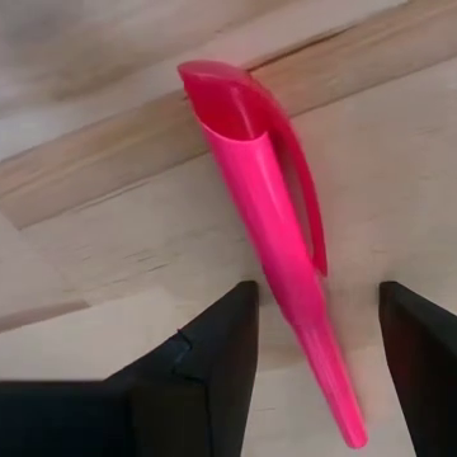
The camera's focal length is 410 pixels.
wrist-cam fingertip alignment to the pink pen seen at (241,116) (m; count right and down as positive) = [-0.017, -0.050]
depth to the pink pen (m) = 0.066
